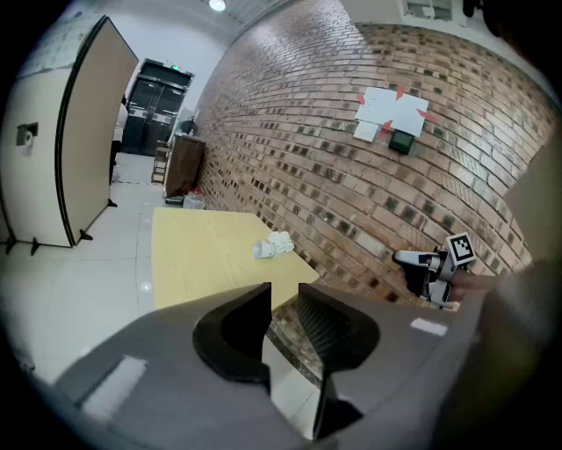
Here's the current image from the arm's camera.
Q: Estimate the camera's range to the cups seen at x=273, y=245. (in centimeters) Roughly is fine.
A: It's about 61 cm away.
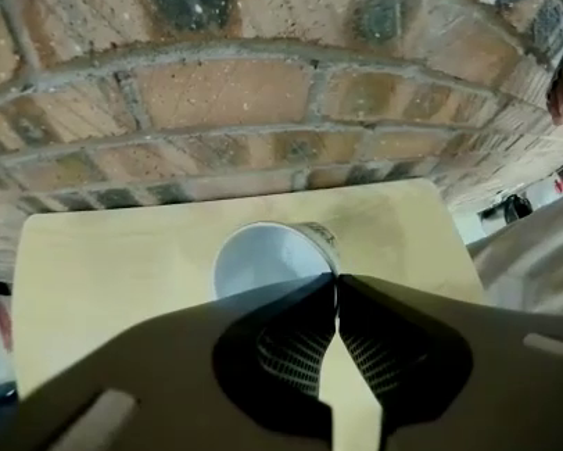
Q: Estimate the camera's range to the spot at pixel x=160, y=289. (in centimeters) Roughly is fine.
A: It's about 21 cm away.
